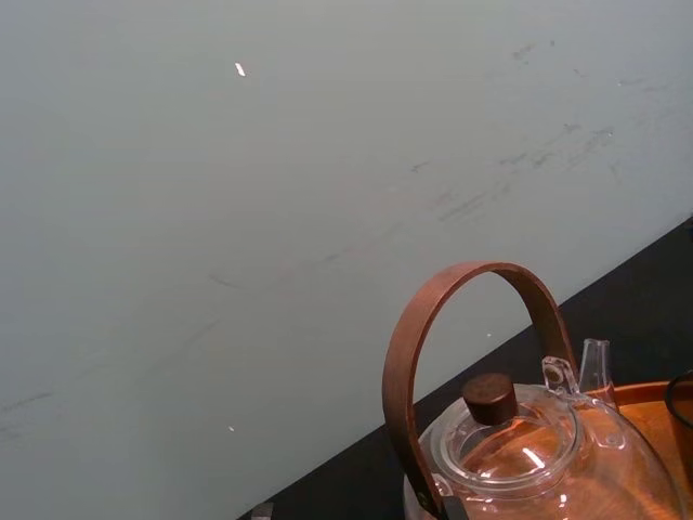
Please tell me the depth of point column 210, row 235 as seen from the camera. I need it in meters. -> 0.383 meters
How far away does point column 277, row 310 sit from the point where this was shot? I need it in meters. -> 0.412 meters
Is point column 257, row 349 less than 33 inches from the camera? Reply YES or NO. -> YES
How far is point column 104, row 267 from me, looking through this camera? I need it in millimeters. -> 364 millimeters
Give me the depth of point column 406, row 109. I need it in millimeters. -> 417 millimeters
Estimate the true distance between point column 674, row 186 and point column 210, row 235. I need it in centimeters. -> 57.0 centimeters
